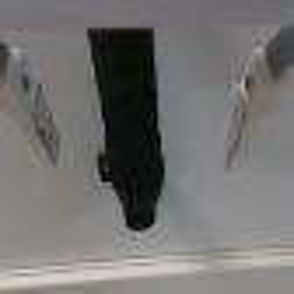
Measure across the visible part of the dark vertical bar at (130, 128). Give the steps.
Actual span ≈ 2.5 cm
Opposite edges: (107, 130), (156, 126)
Span in pixels = √((156 - 107)² + (130 - 126)²) = 49 px
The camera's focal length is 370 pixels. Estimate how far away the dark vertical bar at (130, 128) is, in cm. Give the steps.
Depth = focal length · actual span / span in pixels = 370 · 2.5 / 49 = 18.9 cm
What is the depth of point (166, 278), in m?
0.331
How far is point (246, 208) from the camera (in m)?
0.323
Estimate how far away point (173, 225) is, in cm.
32.7
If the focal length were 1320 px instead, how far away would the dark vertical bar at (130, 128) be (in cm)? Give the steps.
Depth = focal length · actual span / span in pixels = 1320 · 2.5 / 49 = 67.3 cm
